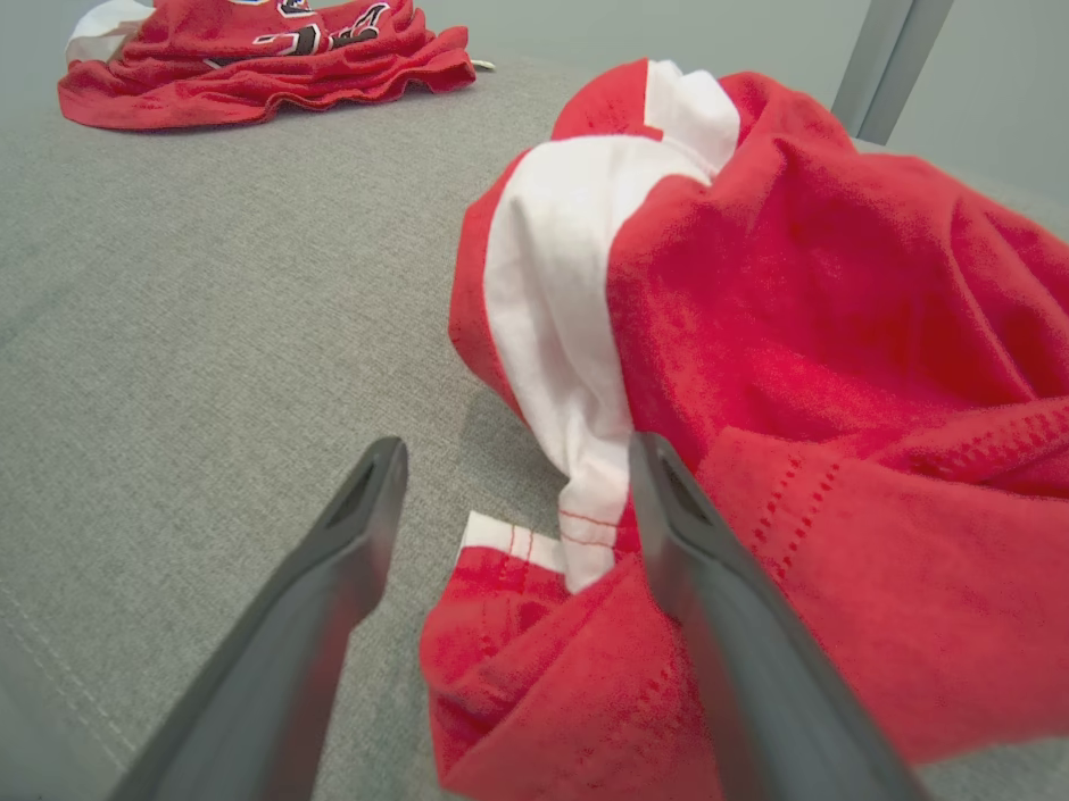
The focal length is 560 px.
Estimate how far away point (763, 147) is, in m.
0.110
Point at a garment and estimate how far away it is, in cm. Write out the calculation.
Position in the image: (221, 58)
Edge pixels: (69, 64), (471, 64)
Size in the image = 471 - 69 = 402 px
Physical size ≈ 25.0 cm
Distance from the camera = focal length * physical size / size in the image = 560 * 25.0 / 402 = 34.8 cm
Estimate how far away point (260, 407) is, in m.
0.183
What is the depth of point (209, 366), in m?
0.196
